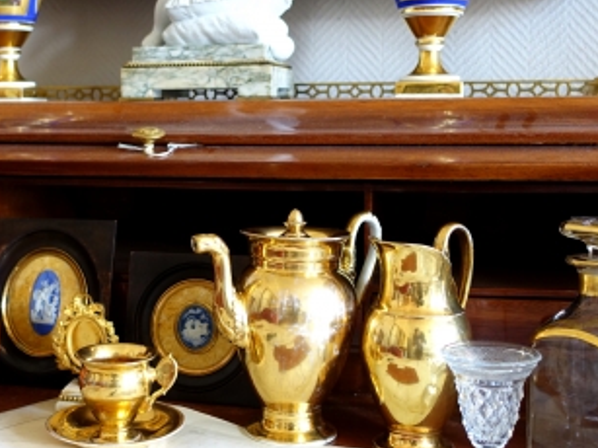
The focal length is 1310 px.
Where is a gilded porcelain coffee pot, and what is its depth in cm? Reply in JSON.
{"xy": [291, 318], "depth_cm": 123.5}
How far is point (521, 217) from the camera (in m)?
1.593
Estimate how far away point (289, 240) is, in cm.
124.2
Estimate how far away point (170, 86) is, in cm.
154.0
